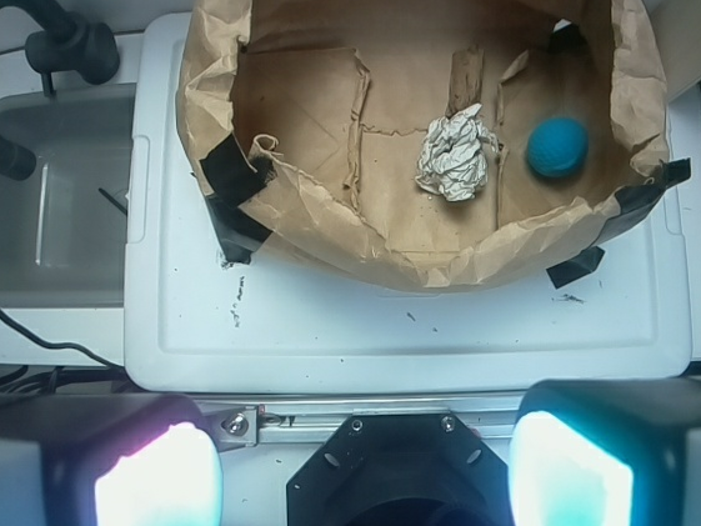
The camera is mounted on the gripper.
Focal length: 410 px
What is the true 3D distance from the ball near (557, 145) to the spot at (490, 296)? Answer "N/A" if you can't see it. 11.1 centimeters
Point to the bag, then give the depth in cm. Answer "N/A" if you can't see it. (344, 219), 17.9 centimeters
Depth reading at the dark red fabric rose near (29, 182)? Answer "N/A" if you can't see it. N/A
